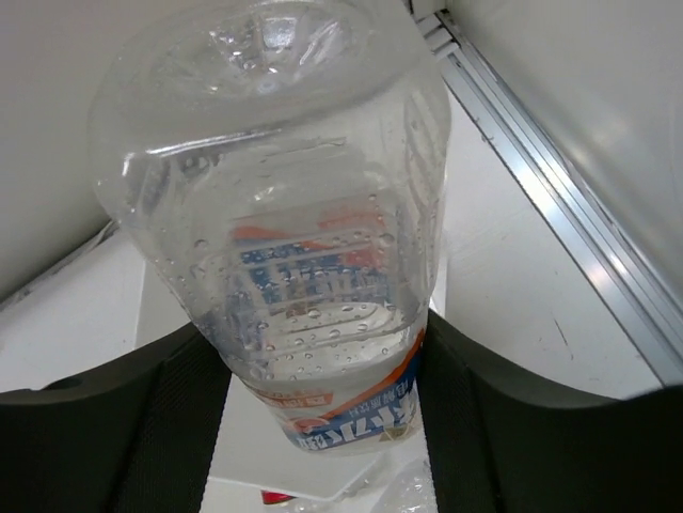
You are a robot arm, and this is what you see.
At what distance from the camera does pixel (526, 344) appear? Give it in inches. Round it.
Approximately 19 in.
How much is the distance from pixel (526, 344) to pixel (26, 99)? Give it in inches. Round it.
They're about 24 in apart.
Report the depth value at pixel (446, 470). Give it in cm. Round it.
Around 10 cm.
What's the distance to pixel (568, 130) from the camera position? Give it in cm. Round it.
It's 48 cm away.
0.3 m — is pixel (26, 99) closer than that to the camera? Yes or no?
No.
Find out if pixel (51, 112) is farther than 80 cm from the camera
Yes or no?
No.
